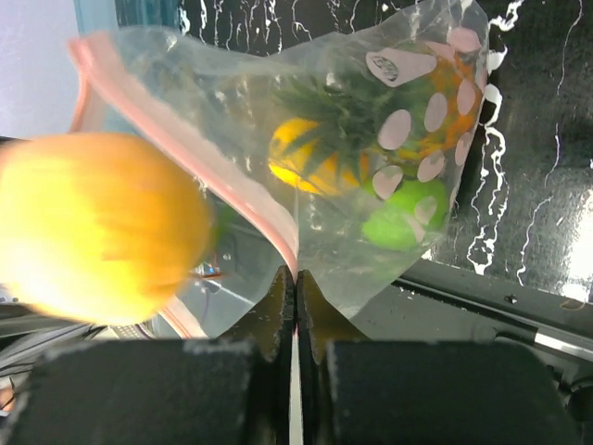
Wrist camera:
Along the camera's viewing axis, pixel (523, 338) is 35.3 cm out.
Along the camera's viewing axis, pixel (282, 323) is 8.9 cm out.
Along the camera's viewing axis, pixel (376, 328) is 46.7 cm out.
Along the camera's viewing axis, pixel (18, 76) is 67.0 cm out.
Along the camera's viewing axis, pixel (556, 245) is 31.6 cm out.
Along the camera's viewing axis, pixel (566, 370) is 32.6 cm out.
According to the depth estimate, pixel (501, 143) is 32.5 cm from the camera.
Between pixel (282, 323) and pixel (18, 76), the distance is 83.8 cm.
